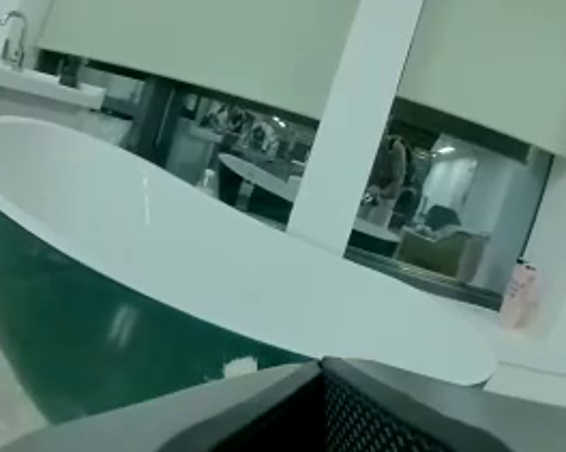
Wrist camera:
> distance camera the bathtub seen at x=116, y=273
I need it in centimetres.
40.6
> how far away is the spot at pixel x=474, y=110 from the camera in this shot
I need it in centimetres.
100.5
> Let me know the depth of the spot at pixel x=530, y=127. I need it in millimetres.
967
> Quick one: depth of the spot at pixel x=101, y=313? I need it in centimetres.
40.9
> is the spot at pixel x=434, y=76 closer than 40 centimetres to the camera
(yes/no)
No.
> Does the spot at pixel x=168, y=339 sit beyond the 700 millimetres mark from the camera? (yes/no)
No.
